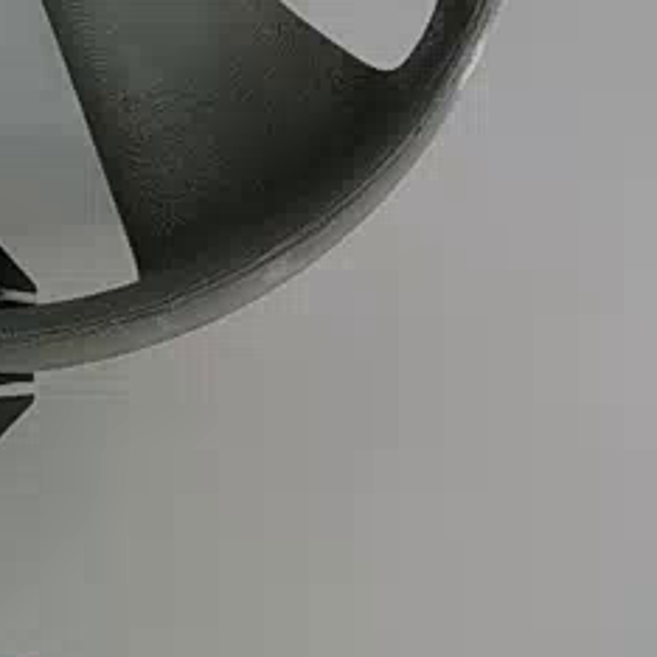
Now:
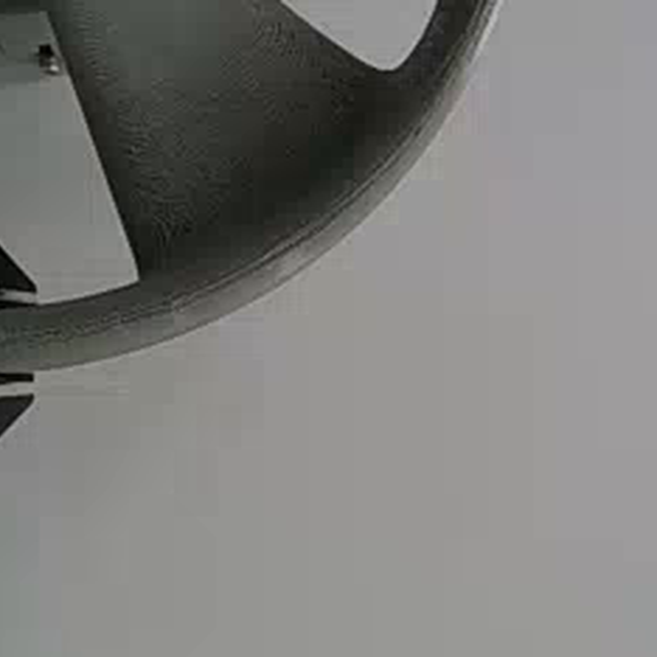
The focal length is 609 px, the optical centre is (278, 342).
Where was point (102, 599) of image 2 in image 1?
[257, 613]
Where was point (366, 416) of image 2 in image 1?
[463, 483]
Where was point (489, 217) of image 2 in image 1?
[562, 334]
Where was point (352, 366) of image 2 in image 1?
[454, 443]
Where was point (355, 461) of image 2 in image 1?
[454, 518]
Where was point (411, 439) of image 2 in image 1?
[497, 503]
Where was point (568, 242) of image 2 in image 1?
[622, 356]
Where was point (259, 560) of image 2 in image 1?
[378, 591]
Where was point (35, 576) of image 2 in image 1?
[209, 591]
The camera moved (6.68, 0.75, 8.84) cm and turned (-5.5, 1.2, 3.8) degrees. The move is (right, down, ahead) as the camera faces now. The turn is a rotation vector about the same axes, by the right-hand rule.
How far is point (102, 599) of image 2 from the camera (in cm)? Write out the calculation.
Match in image 1: (257, 613)
Lens distortion: small
Corrected for the turn = (257, 613) rotated by (5.5, -1.2, -3.8) degrees = (261, 547)
Parallax in x = 261 - 102 = 159 px
Pixels from centre = 261 - 278 = -17 px
Depth = (focal length × move right - pixels from centre × move ahead) / parallax = (609 × 6.68 - (-17) × 8.84) / 159 = (4068.12 - (-150.28)) / 159 = 4218.4 / 159 = 26.5 cm
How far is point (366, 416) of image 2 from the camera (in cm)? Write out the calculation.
Match in image 1: (463, 483)
Lens distortion: small
Corrected for the turn = (463, 483) rotated by (5.5, -1.2, -3.8) degrees = (453, 410)
Parallax in x = 453 - 366 = 87 px
Pixels from centre = 453 - 278 = 175 px
Depth = (focal length × move right - pixels from centre × move ahead) / parallax = (609 × 6.68 - 175 × 8.84) / 87 = (4068.12 - 1547) / 87 = 2521.12 / 87 = 29.0 cm
